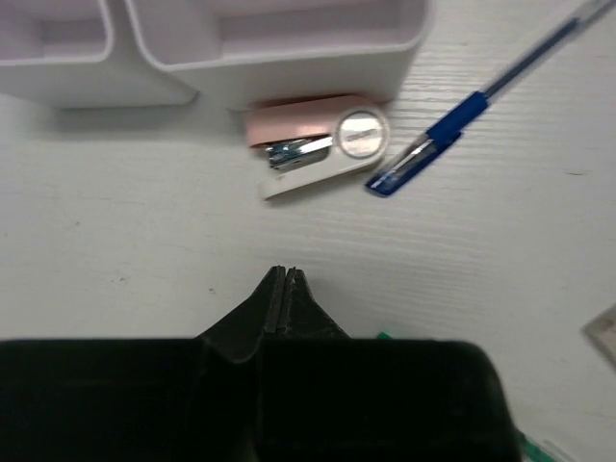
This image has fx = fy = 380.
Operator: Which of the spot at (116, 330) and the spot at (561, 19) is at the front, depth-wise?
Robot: spot at (561, 19)
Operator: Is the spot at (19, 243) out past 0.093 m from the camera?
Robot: Yes.
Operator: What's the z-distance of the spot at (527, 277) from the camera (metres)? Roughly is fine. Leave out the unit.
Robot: 0.18
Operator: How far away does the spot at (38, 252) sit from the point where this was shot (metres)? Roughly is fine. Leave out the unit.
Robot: 0.22
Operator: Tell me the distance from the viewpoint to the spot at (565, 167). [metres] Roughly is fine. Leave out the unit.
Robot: 0.17
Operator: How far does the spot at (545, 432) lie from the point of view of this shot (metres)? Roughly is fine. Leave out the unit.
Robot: 0.19
